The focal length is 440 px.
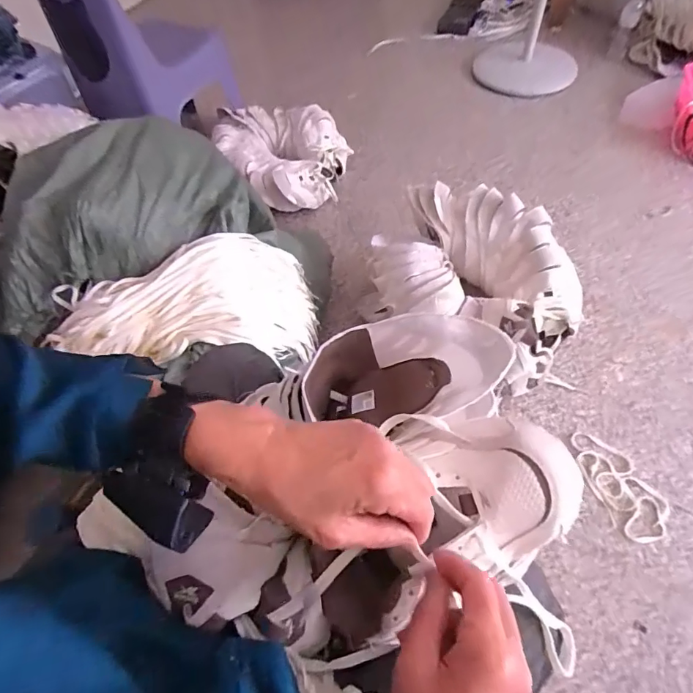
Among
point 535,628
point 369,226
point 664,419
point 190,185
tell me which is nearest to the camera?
point 535,628

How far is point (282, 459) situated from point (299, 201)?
1.137 meters

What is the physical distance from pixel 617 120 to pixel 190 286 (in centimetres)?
140.5

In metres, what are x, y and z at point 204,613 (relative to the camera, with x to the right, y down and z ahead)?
(-0.121, 0.226, 0.374)

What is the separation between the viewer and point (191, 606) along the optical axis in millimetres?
374

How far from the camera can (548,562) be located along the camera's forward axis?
0.793 metres

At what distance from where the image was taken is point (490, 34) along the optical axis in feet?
5.656

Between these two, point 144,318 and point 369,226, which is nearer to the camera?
point 144,318

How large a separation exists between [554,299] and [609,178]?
0.742m

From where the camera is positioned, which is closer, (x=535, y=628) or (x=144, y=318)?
(x=535, y=628)

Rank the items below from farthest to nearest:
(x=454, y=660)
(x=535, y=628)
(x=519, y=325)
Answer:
(x=519, y=325)
(x=535, y=628)
(x=454, y=660)

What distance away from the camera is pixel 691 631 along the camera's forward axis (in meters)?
0.722

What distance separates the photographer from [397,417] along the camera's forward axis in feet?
1.311

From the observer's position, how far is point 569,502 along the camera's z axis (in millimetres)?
321

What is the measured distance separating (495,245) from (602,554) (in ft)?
1.965

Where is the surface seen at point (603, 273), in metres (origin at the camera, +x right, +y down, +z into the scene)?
(0.663, -0.188, 1.140)

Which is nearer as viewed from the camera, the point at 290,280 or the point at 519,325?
the point at 519,325

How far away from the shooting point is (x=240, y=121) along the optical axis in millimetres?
1417

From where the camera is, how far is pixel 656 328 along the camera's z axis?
104.7 cm

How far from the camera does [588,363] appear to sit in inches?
39.43

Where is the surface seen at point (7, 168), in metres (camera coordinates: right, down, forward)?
(-0.758, -0.399, 0.988)

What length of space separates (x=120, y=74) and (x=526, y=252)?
1.383 metres

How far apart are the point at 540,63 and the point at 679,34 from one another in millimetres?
438
